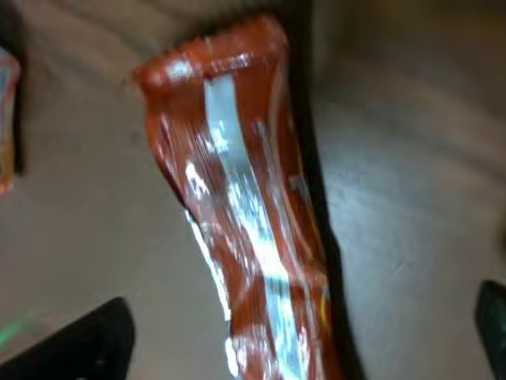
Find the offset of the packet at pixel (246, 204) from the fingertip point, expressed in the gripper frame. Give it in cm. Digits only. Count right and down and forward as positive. [-1.4, -2.6, +1.8]
